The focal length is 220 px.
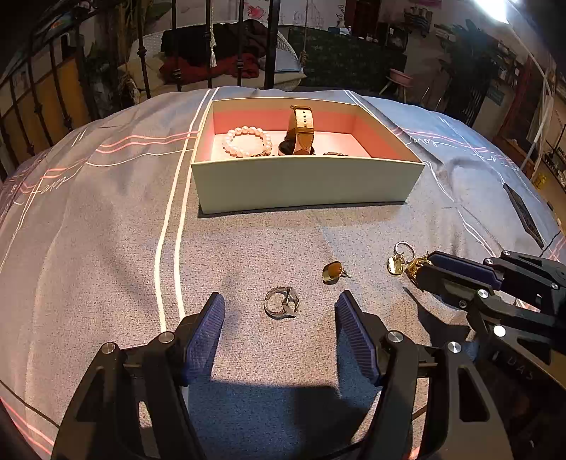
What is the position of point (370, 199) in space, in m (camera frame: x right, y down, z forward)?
(0.079, -0.035, 0.185)

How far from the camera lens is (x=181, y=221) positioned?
155 mm

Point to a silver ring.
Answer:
[282, 303]

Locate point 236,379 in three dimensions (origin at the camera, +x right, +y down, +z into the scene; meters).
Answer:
(-0.023, 0.071, 0.092)

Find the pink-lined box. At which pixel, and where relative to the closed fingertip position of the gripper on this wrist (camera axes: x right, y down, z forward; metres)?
[304, 184], offset (0.016, -0.075, 0.028)

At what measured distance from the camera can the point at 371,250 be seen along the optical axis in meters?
0.153

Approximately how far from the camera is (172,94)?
0.322 metres

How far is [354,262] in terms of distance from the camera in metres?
0.144

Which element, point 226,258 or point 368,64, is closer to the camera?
point 226,258

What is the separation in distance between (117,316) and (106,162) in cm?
21.1

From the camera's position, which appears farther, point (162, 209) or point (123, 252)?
point (162, 209)

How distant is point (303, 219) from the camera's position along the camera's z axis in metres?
0.166

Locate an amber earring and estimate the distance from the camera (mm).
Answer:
(333,271), 131 mm

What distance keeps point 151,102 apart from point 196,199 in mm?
308

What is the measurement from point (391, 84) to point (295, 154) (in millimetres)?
3064

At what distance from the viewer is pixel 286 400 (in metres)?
0.086

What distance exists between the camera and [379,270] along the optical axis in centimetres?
14.3

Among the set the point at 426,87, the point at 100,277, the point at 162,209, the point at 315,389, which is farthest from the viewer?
the point at 426,87

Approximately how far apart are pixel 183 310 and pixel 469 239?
0.867 ft

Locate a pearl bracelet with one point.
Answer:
(248, 141)

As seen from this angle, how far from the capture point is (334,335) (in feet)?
0.363
